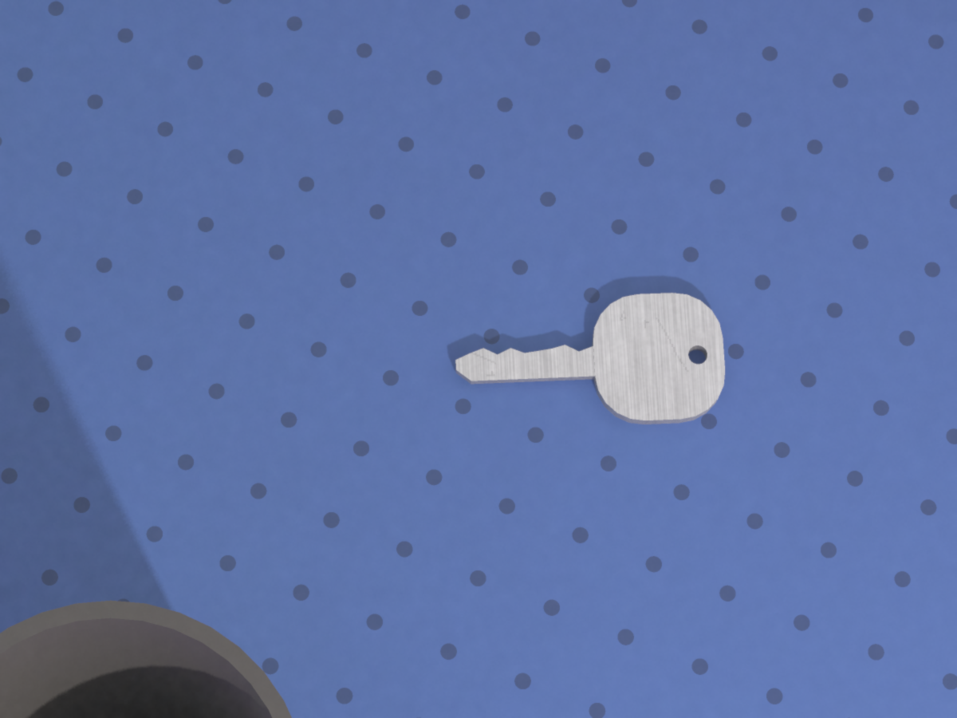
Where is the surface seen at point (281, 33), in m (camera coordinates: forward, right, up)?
(0.591, -0.042, 0.069)

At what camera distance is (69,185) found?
58.1 cm

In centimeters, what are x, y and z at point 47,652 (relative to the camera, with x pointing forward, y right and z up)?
(47.9, -7.5, -5.1)

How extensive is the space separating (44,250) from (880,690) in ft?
0.639

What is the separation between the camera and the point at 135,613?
46.8 cm

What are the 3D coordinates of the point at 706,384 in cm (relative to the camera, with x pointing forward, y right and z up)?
(57.1, 4.7, -0.5)

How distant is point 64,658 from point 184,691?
30 millimetres

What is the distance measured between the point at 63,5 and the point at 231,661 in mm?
184

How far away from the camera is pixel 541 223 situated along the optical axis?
582 mm

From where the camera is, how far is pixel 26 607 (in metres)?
0.559

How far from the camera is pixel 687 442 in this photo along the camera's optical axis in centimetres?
57.2

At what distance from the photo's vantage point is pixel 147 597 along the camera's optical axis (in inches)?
22.07

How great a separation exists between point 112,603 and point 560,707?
0.122 metres

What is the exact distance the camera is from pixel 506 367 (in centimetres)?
57.1

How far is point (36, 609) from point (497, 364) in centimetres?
10.6

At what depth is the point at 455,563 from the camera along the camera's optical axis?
0.564 meters

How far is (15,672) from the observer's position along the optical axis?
1.569 feet
